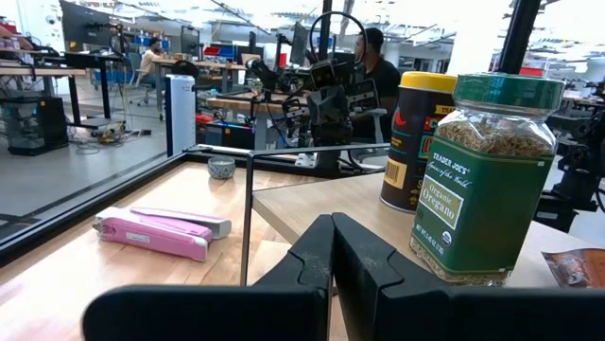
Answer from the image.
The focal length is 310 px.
<question>Work out where to send the fingers, relative to themselves, to reach the green-lidded jar at pixel <483, 180>.</question>
<answer>right by 7.8cm / up by 0.1cm / forward by 4.3cm</answer>
